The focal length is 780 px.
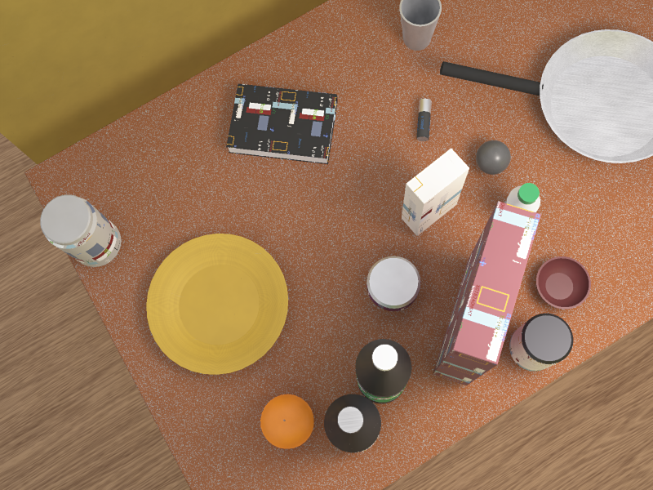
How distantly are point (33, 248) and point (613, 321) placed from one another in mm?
1477

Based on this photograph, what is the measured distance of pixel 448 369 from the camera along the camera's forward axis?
110.8 cm

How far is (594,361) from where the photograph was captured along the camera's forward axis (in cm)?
189.6

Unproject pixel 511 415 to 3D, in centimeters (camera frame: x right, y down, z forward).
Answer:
(44.6, 41.0, 187.4)

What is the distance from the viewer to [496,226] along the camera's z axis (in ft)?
3.17

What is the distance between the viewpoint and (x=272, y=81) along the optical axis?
4.494 feet

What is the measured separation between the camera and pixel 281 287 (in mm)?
1255

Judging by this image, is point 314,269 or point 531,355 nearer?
point 531,355

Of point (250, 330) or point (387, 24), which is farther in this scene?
point (387, 24)

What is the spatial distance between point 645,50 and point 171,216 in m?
0.85

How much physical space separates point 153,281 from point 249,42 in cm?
59.0

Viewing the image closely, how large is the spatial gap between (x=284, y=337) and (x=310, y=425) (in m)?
0.16

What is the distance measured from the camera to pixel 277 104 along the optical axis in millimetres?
1328

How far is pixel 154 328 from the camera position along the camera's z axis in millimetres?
1248

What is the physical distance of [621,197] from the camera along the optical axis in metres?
1.28

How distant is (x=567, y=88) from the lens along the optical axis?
4.369 ft

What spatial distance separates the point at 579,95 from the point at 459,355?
0.60 m

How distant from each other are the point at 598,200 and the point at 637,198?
0.205 feet

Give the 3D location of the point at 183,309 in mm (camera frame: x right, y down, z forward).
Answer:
(-234, 106, 1269)

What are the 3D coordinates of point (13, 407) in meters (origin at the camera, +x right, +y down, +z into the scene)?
(-0.783, 0.405, 1.945)

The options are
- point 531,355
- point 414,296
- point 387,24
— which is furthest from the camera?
point 387,24

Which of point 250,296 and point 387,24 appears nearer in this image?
point 250,296

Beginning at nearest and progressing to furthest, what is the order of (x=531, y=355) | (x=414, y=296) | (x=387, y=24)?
(x=531, y=355), (x=414, y=296), (x=387, y=24)
